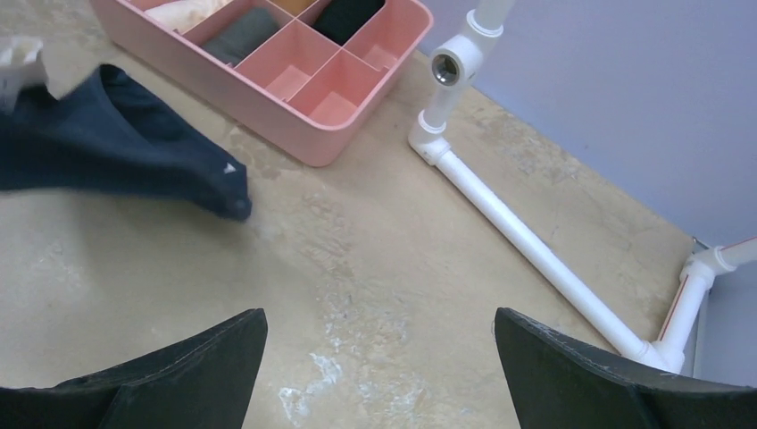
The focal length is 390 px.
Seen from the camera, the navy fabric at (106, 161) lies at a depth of 0.280m.
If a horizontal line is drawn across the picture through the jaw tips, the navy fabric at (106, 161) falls above it.
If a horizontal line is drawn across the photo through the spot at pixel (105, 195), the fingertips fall below it.
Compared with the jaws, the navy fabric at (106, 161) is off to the left.
